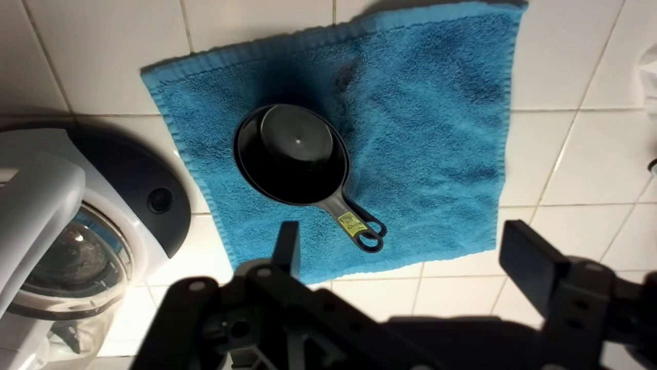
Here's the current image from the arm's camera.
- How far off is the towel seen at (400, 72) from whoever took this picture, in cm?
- Around 30.5 centimeters.
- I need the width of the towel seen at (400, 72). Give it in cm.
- Around 29.0 centimeters.
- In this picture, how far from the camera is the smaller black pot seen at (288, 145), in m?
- Around 0.337 meters.
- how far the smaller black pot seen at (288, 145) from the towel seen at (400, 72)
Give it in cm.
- Around 11.4 centimeters.
